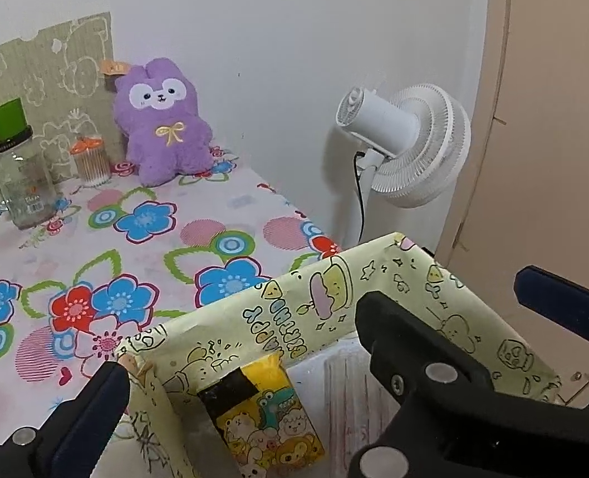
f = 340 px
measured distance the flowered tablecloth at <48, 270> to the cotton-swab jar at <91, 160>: 21.4cm
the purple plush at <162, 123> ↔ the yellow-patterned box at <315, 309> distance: 39.2cm
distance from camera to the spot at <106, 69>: 45.7cm
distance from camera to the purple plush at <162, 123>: 46.4cm
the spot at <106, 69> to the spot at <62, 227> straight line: 27.5cm
